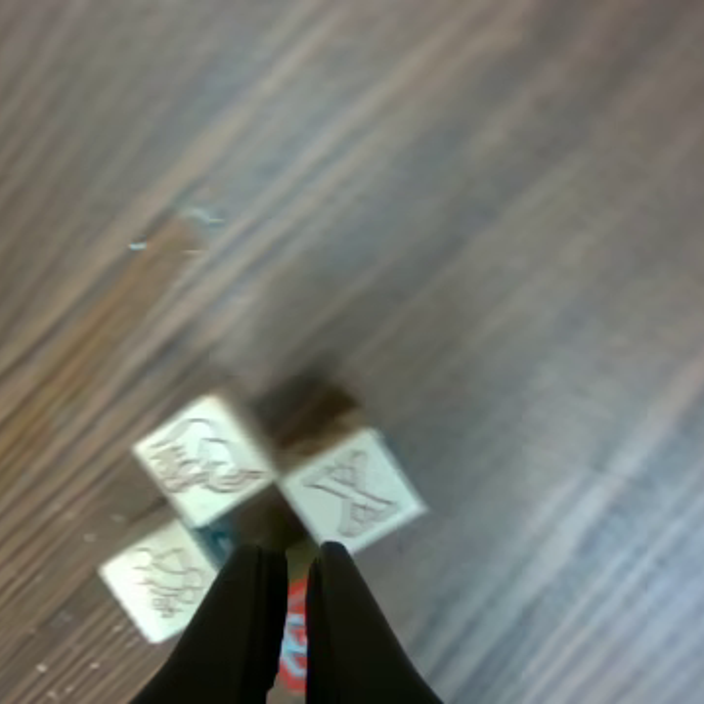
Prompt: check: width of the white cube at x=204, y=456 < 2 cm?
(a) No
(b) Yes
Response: a

